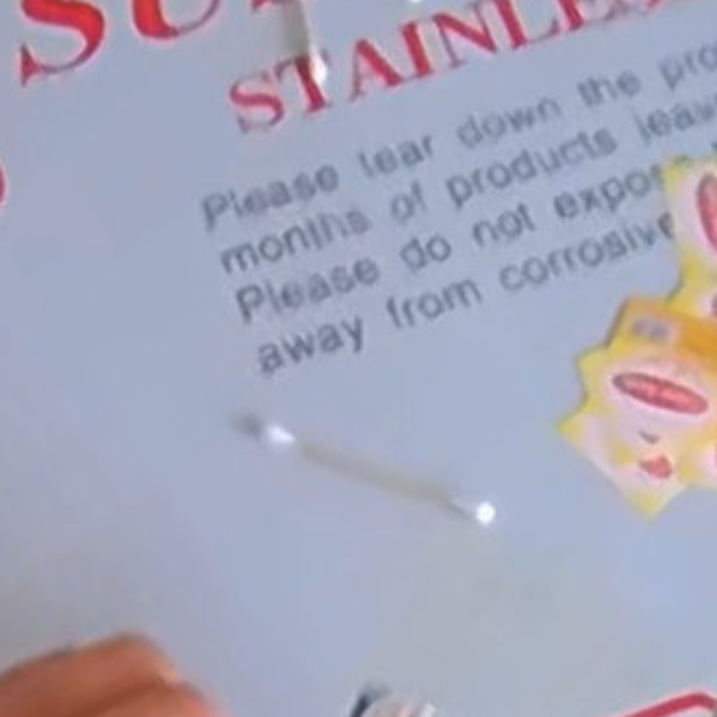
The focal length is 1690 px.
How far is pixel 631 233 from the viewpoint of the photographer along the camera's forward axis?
0.532 m

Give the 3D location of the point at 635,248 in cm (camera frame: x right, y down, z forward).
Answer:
(8.7, -3.4, 52.9)

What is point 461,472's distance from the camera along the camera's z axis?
1.626 ft

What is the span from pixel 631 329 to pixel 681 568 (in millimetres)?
78

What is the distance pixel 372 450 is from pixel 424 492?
2.1cm

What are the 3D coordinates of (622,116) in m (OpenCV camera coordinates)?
(0.086, -0.078, 0.553)

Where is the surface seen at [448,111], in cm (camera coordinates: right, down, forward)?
(3.0, -8.0, 55.7)

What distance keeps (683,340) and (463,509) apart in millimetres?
87

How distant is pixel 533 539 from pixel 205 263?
137mm

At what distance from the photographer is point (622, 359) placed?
20.08 inches

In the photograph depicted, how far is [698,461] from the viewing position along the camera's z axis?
0.494 meters

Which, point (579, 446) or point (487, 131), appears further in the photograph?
point (487, 131)

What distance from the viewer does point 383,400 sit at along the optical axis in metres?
0.510

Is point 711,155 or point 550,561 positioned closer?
point 550,561

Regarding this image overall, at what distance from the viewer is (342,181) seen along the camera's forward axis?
1.793 ft

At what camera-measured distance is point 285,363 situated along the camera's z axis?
0.517m

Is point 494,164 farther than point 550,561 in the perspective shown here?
Yes

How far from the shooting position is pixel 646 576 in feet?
1.571

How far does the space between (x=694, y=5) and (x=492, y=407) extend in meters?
0.163

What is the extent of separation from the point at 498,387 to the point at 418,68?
0.121 metres

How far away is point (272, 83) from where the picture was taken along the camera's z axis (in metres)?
0.564
